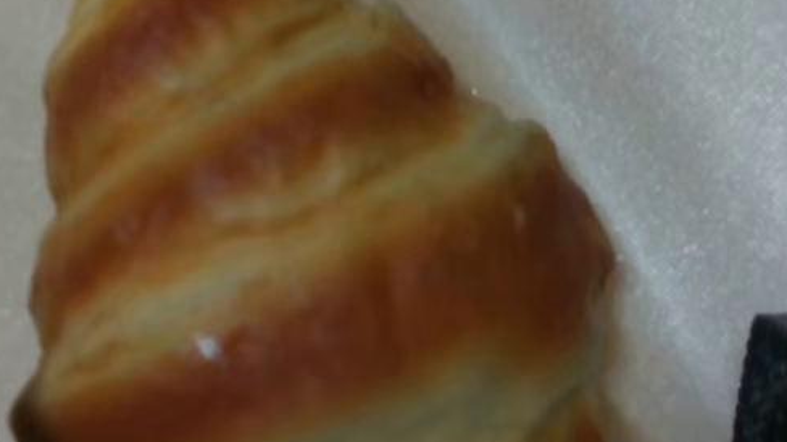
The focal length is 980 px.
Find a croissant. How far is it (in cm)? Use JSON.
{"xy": [307, 241], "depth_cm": 11.0}
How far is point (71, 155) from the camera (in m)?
0.125
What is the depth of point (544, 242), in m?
0.118
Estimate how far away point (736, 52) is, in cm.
15.3
